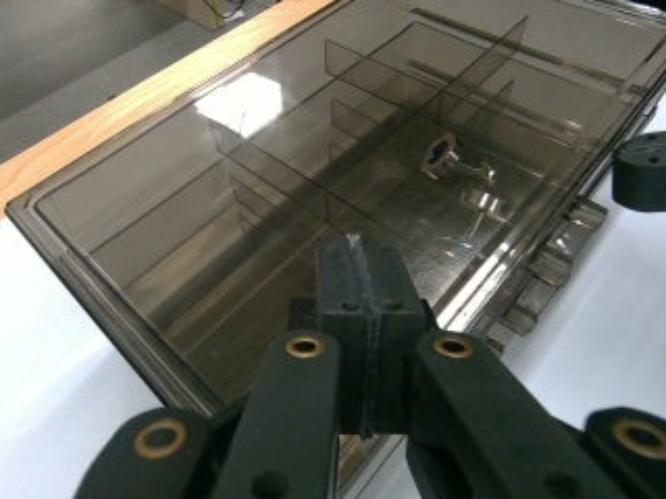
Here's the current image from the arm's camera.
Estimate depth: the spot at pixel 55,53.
Approximately 143.0 cm.
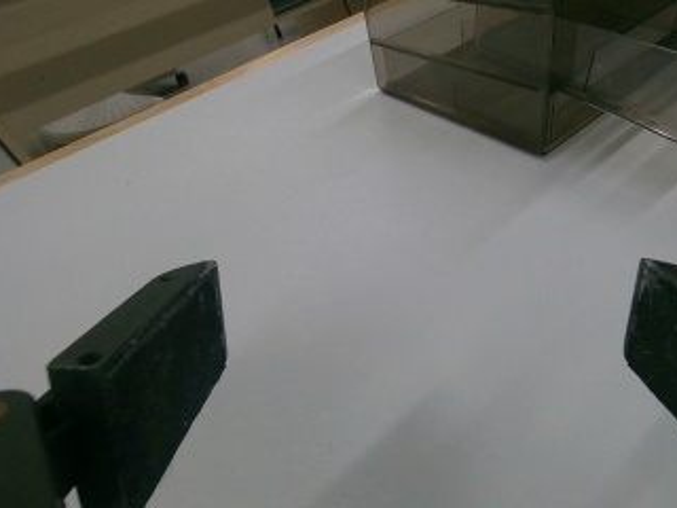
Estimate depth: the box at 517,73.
Approximately 20.8 cm.
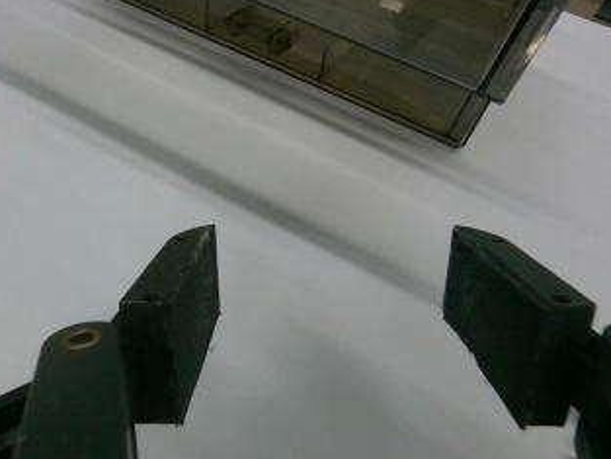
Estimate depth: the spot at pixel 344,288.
Approximately 14.8 cm.
